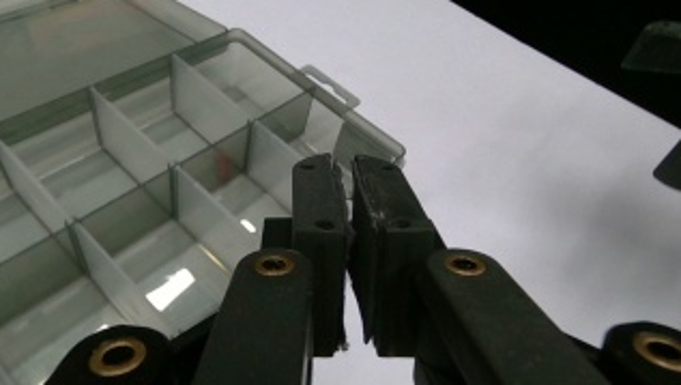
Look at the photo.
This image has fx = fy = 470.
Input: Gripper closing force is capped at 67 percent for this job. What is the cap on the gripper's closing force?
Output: 67 percent
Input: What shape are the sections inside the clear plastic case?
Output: The sections inside the case are rectangular.
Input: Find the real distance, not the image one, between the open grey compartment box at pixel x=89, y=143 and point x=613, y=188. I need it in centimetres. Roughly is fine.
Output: 34 cm
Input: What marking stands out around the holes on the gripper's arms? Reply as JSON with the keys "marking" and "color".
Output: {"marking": "rings", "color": "brass"}
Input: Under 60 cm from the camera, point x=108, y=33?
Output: yes
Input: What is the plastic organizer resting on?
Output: The plastic organizer is resting on a white surface.
